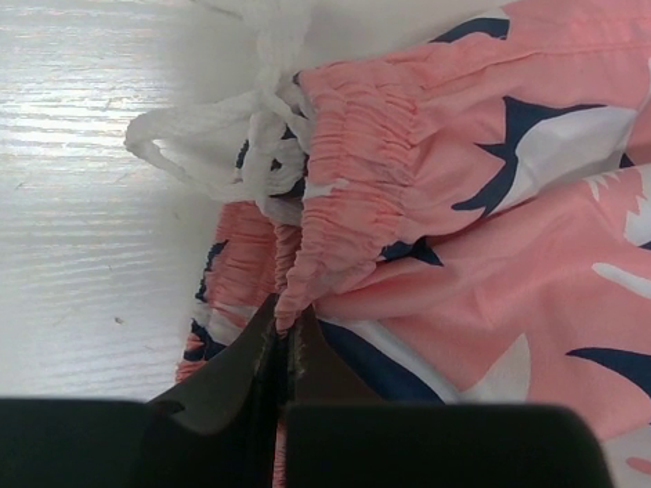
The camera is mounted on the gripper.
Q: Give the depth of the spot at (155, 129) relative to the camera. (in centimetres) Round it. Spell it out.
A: seventeen centimetres
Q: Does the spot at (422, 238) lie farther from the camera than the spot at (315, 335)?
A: yes
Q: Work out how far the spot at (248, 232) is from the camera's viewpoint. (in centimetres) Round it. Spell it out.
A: seventeen centimetres
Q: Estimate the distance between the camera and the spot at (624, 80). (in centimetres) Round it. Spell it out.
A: eighteen centimetres
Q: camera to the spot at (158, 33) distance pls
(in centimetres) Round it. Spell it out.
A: seventeen centimetres
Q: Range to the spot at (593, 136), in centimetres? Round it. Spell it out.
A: eighteen centimetres
